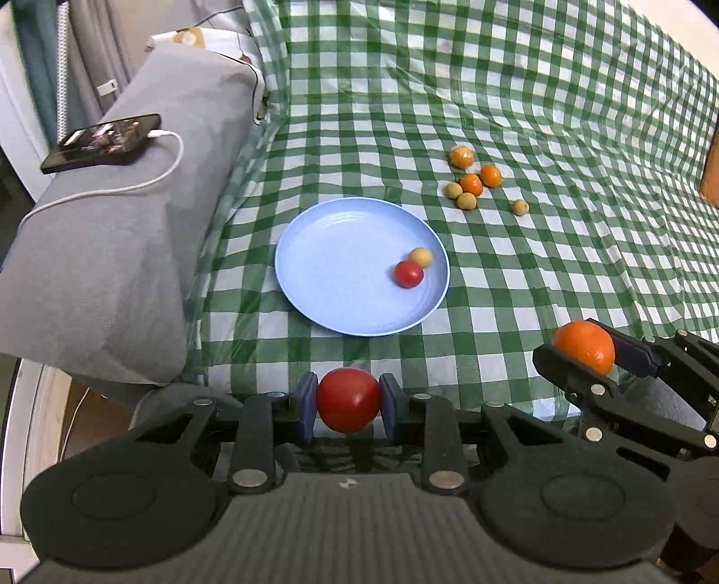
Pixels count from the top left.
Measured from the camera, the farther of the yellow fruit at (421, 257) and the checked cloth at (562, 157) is the checked cloth.
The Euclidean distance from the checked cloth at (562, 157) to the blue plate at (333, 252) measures 0.558 meters.
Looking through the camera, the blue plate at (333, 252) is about 0.393 meters away.
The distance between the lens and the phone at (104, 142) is 0.251 meters.
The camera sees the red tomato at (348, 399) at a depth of 0.128 meters.
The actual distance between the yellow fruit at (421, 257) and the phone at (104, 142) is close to 0.385 meters.
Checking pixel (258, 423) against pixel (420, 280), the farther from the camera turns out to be pixel (420, 280).
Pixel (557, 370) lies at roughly 0.142 meters from the camera.
